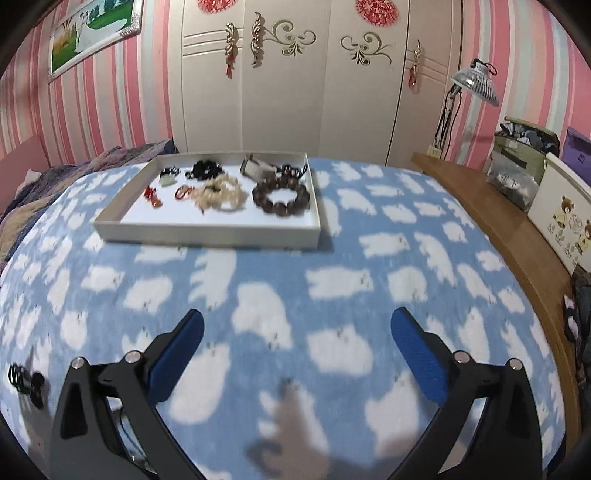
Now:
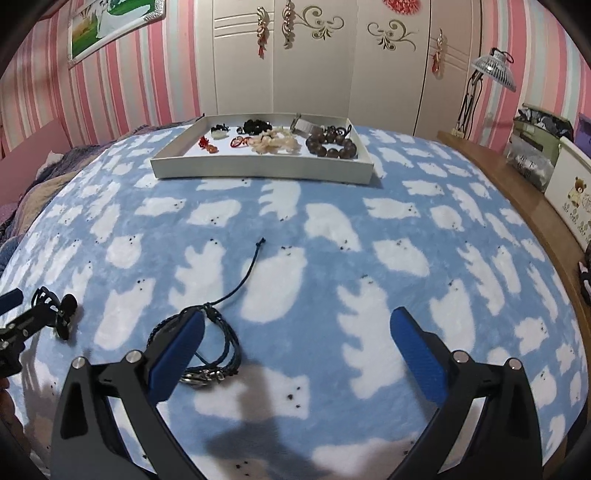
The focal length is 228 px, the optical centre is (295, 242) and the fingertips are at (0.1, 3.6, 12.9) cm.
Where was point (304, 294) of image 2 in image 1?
[226, 399]
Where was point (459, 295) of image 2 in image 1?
[405, 390]
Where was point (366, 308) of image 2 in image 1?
[290, 415]
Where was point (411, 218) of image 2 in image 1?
[361, 295]
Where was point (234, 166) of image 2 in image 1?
[170, 234]
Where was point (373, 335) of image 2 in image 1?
[294, 441]
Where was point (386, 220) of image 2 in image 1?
[329, 301]
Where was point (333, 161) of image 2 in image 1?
[273, 228]
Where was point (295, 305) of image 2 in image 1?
[218, 410]
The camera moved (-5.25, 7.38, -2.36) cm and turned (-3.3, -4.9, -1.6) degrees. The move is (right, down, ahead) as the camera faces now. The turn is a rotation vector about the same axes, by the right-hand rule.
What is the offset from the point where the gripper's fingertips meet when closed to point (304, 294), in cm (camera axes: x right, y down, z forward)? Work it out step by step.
In image 1: (226, 399)
Lens distortion: too large to triangulate
Depth by eye ~ 17.8 cm
Right of the camera = (x - centre x) * depth / focal length = (304 - 295) * 17.8 / 228 = 0.7 cm
Down from the camera = (y - centre y) * depth / focal length = (294 - 242) * 17.8 / 228 = 4.1 cm
From the fingertips = (right, down, depth) - fingertips = (0.7, 4.1, 17.8) - (0.1, 3.6, 12.9) = (0.6, 0.5, 4.9) cm
Would the fingertips close on that exact spot? no
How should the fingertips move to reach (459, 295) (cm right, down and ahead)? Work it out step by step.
In image 1: (405, 390)
Lens distortion: too large to triangulate
Depth by eye ~ 17.5 cm
Right of the camera ~ 15.9 cm
Down from the camera ~ 5.1 cm
From the fingertips = (right, down, depth) - fingertips = (15.9, 5.1, 17.5) - (0.1, 3.6, 12.9) = (15.8, 1.5, 4.6) cm
Would the fingertips close on that exact spot? no
